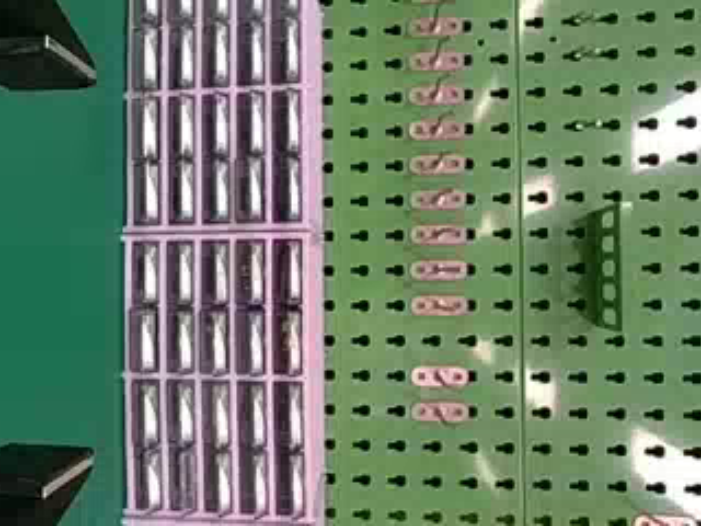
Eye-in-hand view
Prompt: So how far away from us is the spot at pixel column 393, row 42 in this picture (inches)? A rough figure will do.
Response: Depth: 27 in.

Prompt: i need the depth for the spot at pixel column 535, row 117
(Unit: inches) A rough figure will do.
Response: The spot at pixel column 535, row 117 sits about 27 in away.

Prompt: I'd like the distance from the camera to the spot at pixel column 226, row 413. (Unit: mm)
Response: 531 mm or so.

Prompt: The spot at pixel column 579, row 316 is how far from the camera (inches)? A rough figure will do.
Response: The spot at pixel column 579, row 316 sits about 26 in away.

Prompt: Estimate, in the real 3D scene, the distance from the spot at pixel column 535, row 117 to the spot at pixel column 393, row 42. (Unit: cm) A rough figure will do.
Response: Around 23 cm.

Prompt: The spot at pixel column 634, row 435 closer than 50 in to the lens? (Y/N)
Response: Y

